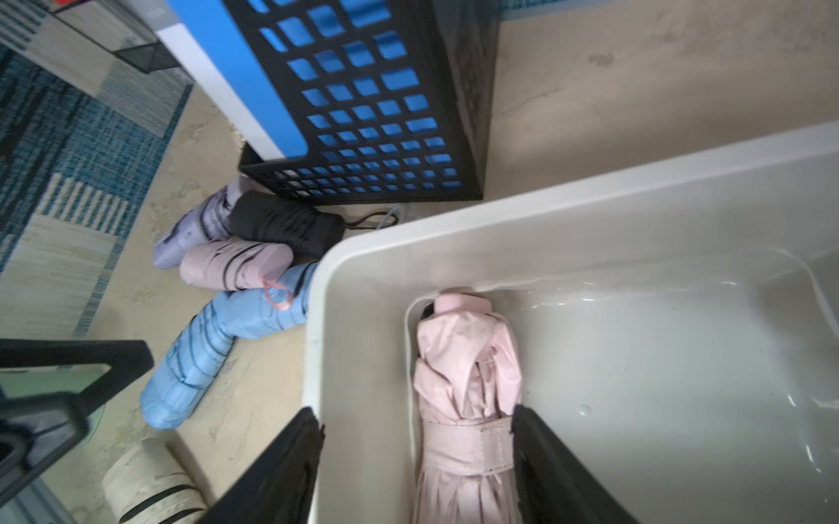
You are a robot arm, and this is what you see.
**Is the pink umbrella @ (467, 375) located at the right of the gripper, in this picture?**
yes

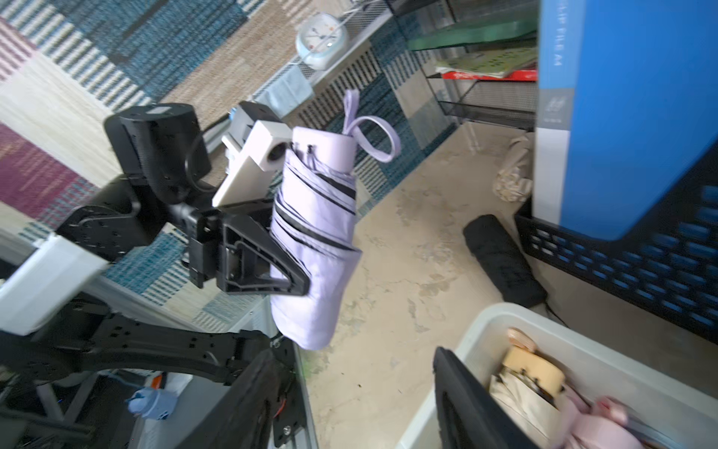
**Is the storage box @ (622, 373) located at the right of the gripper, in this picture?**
yes

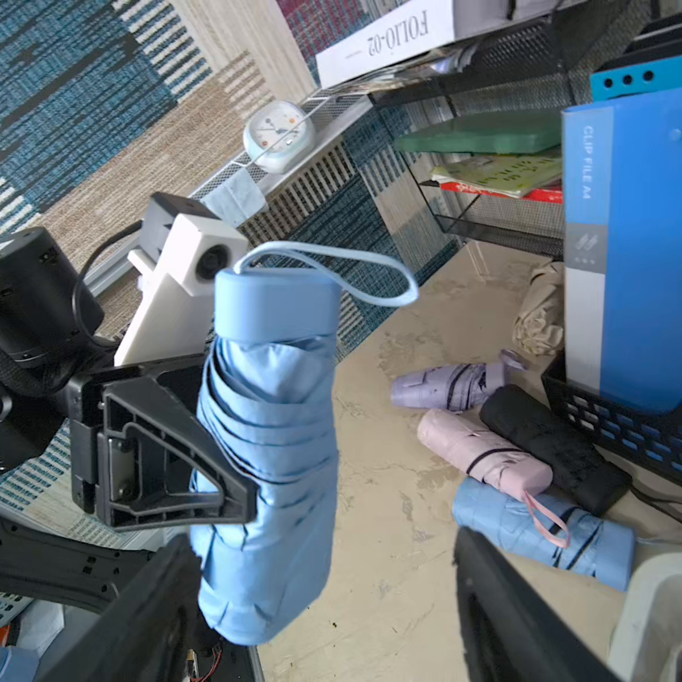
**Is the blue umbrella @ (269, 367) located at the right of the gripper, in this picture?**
no

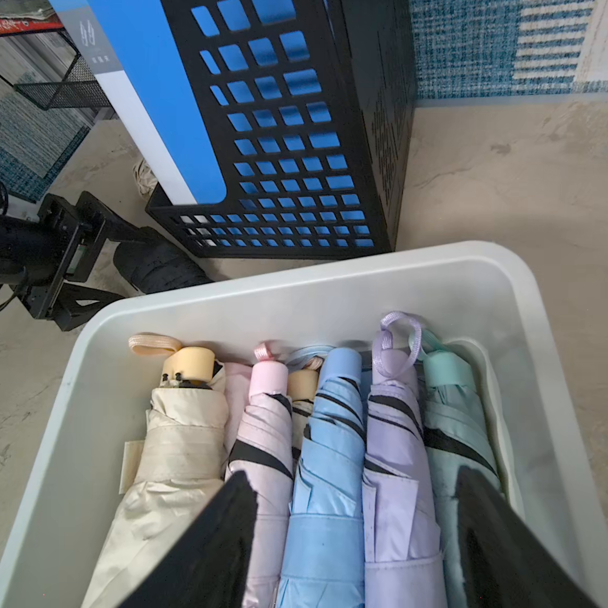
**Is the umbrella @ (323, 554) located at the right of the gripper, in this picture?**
no

